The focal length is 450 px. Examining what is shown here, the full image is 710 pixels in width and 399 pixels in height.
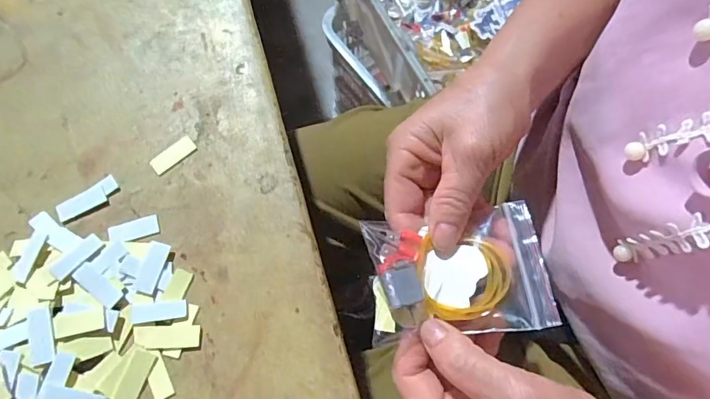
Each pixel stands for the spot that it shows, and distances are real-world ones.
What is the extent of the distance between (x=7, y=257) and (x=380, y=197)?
25.7 cm

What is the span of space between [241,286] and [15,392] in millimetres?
118

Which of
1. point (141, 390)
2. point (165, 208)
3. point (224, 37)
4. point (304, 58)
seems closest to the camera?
point (141, 390)

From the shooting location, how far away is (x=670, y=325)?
0.24m

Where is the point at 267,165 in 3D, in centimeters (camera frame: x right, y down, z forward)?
(-5.4, -2.1, 28.0)

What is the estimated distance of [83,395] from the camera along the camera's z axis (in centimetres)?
22.7

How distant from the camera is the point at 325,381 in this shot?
24.1cm

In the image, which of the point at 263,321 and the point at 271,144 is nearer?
the point at 263,321

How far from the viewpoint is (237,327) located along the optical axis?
9.80 inches

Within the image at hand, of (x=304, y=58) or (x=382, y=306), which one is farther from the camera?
(x=304, y=58)

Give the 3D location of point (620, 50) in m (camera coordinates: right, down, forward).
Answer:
(0.151, -0.085, 0.259)

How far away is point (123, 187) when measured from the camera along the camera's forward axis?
0.27m

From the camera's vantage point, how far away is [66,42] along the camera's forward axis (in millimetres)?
307

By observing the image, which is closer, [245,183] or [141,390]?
[141,390]

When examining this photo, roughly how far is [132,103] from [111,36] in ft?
0.18

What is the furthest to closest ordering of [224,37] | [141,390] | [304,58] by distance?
[304,58] > [224,37] > [141,390]

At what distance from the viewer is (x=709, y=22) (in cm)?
21.4

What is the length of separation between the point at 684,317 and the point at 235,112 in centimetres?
27.9

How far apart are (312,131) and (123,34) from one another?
161mm

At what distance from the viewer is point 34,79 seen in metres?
0.30

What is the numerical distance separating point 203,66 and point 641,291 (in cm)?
30.4

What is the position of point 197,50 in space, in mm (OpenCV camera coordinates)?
(-107, -101, 307)

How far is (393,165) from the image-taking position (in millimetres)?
268
